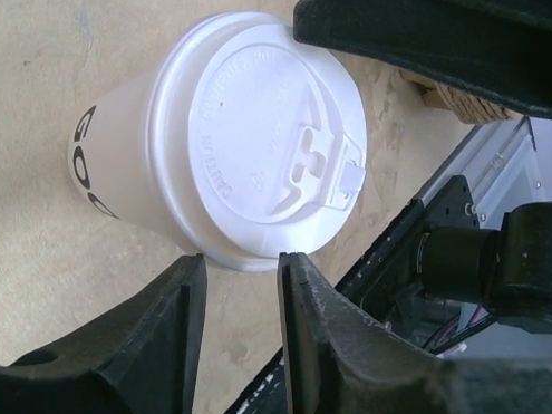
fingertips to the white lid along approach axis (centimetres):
3.1
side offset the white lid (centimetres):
0.4 to the right
